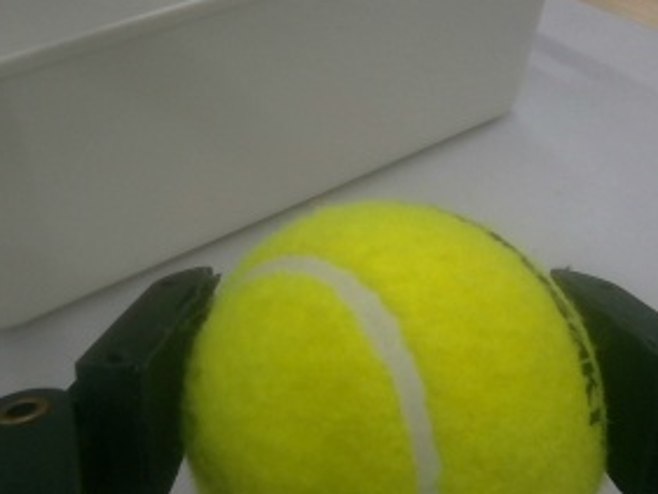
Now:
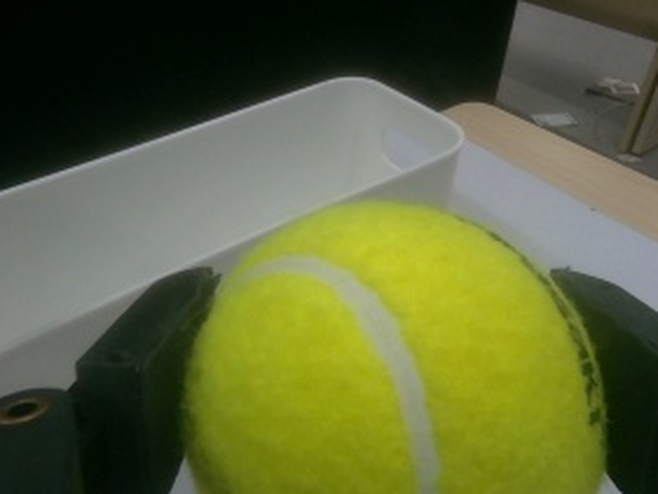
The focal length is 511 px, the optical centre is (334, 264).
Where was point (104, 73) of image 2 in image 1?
out of view
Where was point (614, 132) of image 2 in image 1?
out of view
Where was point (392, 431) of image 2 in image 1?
moved
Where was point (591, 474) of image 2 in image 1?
on the gripper
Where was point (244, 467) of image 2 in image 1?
moved
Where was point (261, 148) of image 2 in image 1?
out of view
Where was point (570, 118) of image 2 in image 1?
hidden
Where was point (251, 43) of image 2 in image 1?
out of view
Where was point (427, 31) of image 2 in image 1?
out of view
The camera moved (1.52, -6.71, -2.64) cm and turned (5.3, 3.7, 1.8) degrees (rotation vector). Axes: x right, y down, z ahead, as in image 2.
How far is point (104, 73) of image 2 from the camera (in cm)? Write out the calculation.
Match in image 1: out of view, so can't triangulate
Estimated depth ≈ 102.4 cm
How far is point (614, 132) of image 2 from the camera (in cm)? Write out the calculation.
Match in image 1: out of view, so can't triangulate
Estimated depth ≈ 171.7 cm
